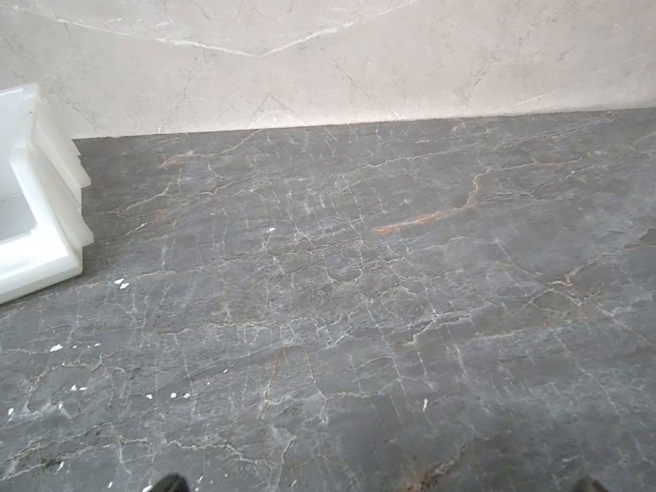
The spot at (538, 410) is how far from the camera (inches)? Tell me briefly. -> Along the camera's viewing axis, the spot at (538, 410) is 6.8 inches out.
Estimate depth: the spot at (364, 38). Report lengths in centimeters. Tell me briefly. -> The estimated depth of the spot at (364, 38) from the camera is 40.3 centimeters.
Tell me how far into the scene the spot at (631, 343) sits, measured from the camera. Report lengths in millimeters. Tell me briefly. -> The spot at (631, 343) sits 188 millimeters from the camera.
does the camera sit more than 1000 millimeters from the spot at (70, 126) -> No.
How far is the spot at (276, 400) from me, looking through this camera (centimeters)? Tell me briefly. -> The spot at (276, 400) has a depth from the camera of 20.5 centimeters.
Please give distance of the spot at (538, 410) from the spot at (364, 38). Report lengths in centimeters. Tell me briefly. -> The 3D distance between the spot at (538, 410) and the spot at (364, 38) comes to 36.2 centimeters.
